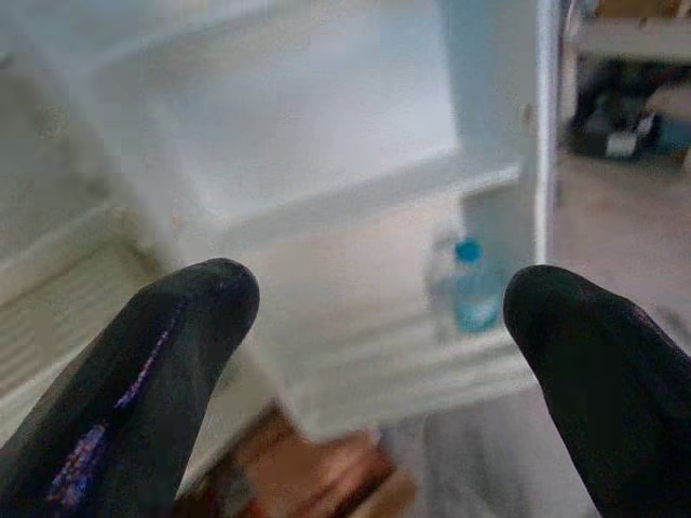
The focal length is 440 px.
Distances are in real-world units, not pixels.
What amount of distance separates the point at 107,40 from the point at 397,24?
0.781 ft

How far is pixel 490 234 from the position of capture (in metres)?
0.499

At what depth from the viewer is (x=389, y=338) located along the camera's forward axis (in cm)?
58.6

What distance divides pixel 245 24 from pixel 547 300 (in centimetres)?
36.1

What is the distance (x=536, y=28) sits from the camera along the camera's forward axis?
0.335 metres

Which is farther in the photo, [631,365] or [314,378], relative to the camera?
[314,378]

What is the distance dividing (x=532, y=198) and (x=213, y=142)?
12.46 inches

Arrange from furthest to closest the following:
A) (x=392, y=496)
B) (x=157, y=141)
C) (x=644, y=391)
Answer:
(x=392, y=496), (x=157, y=141), (x=644, y=391)

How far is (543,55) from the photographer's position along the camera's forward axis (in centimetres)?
34.3

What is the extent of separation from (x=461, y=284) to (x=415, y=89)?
0.244 m

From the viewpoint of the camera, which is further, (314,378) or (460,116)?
(314,378)

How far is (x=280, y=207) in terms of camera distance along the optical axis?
1.536 feet

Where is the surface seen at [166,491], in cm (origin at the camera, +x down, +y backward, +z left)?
(3.6, -6.8, 2.8)

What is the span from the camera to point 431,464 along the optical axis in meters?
0.832

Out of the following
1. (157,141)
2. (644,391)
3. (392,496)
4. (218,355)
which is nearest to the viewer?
(644,391)

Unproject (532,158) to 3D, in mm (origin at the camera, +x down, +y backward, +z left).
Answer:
(-91, -400, -167)

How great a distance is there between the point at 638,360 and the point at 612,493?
2.4 centimetres

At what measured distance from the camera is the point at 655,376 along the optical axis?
6.2 cm

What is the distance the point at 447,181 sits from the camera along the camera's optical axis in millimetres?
435

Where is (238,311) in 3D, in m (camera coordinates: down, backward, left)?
(0.012, -0.097, 0.024)

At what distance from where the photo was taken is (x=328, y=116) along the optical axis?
1.416 feet

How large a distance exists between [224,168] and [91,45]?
151 mm

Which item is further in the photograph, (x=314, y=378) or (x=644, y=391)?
(x=314, y=378)
